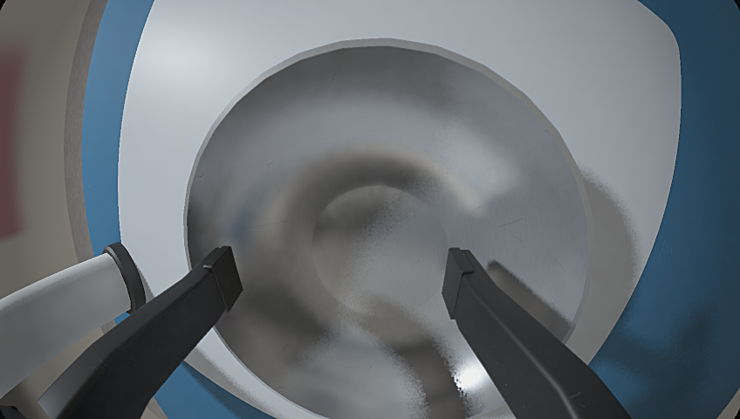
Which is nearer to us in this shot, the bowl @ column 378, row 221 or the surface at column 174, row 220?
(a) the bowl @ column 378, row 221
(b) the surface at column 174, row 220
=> a
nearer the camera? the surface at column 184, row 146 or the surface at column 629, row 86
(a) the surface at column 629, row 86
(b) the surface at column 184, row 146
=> a
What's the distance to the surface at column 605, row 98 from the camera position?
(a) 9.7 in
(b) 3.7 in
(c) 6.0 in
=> b
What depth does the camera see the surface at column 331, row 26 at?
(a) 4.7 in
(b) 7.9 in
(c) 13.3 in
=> a
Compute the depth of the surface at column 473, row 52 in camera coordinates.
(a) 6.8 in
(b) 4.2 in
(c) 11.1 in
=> b
